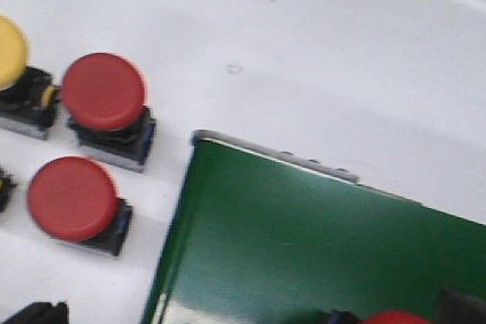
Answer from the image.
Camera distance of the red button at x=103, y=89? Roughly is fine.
26 cm
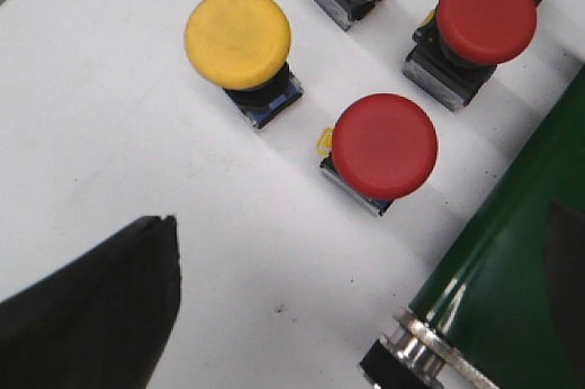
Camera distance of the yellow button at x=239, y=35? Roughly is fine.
20 cm
